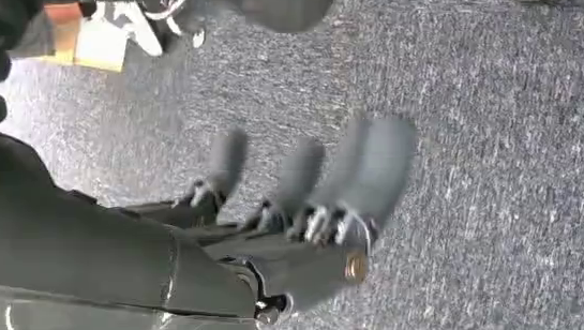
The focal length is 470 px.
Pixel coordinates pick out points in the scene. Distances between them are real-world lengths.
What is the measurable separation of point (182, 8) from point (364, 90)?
592 mm

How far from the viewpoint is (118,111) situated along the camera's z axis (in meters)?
1.369

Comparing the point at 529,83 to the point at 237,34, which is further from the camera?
the point at 237,34

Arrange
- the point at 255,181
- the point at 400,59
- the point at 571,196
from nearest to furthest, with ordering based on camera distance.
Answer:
the point at 571,196, the point at 400,59, the point at 255,181

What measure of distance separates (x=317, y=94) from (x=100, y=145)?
35.55 inches

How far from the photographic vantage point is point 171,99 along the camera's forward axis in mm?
1158

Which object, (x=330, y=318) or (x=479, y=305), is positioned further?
(x=330, y=318)

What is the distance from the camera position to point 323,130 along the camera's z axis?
79.9 cm

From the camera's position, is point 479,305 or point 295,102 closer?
point 479,305

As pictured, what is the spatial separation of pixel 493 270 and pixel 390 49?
34.9 cm

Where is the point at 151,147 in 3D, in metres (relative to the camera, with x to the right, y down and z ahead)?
(-0.363, -0.048, 1.233)

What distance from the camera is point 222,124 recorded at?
1.013 m

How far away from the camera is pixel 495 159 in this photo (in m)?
0.584

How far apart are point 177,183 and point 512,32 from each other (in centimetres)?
83.7

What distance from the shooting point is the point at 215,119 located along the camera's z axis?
40.47 inches

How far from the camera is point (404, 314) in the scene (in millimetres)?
685

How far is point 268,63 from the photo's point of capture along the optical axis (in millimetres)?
900

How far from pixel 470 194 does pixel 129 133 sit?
1002mm

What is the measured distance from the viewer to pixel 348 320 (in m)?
0.760

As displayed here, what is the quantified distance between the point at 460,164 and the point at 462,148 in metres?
0.022

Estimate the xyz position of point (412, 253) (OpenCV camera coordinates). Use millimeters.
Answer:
(176, 129, 676)

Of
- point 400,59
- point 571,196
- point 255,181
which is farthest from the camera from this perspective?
point 255,181

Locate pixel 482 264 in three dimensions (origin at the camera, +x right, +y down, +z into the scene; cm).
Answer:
(25.0, 13.0, 59.9)
